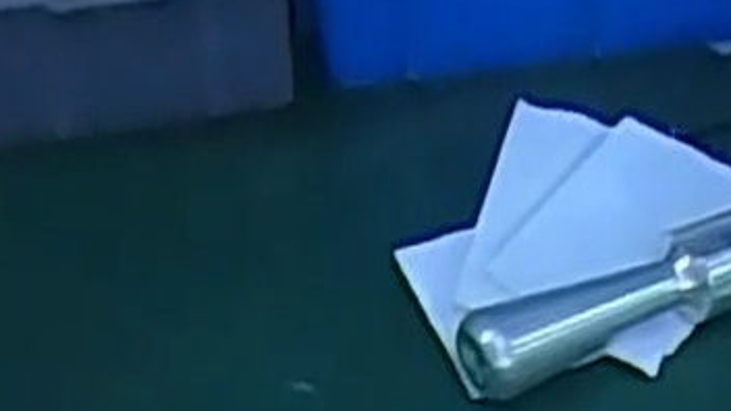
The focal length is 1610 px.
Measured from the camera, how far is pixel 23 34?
18.08 inches

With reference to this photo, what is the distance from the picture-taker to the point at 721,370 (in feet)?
1.282

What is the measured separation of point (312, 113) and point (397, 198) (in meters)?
0.036

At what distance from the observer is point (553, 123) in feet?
1.452

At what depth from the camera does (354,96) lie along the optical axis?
475 mm

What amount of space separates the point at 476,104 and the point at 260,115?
0.066 m

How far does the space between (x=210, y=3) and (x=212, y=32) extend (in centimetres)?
1.2

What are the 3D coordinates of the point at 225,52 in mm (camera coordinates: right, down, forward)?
(-39, -43, 463)

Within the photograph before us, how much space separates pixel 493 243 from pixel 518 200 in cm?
1.4

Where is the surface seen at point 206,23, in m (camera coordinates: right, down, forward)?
(-0.043, -0.050, 0.452)

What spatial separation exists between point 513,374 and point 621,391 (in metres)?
0.029

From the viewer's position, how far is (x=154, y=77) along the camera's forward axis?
1.560 feet

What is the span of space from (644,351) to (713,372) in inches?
0.71

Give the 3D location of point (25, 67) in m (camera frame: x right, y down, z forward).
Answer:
(-0.096, -0.039, 0.473)

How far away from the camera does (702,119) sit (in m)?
0.460

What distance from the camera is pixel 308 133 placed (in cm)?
48.9

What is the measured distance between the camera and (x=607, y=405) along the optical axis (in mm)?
385

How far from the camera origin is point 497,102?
0.447 m
